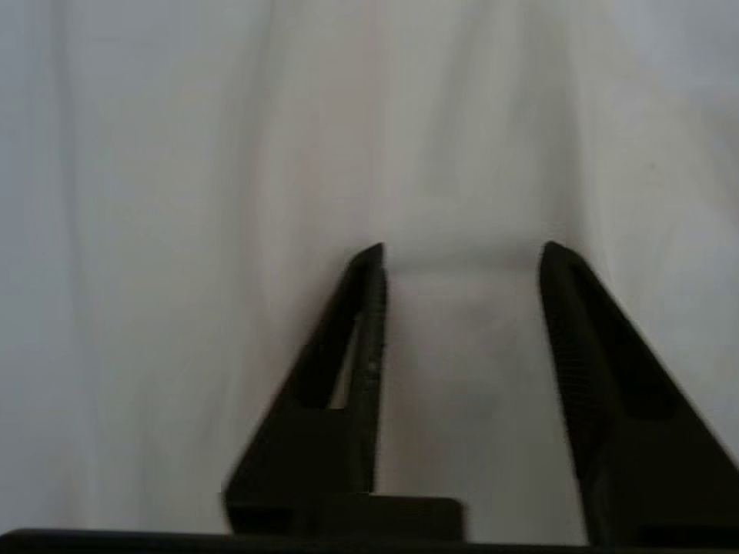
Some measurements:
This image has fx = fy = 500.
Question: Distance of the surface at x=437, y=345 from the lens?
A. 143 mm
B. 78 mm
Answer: A

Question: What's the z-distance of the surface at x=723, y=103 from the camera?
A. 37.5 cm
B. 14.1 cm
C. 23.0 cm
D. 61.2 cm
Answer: B

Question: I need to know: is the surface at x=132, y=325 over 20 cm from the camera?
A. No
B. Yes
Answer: A

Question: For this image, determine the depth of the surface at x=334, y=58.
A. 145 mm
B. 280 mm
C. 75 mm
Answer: A

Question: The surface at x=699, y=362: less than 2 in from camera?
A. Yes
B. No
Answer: B

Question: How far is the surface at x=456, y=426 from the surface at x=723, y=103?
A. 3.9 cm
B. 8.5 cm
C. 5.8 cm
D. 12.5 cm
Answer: D

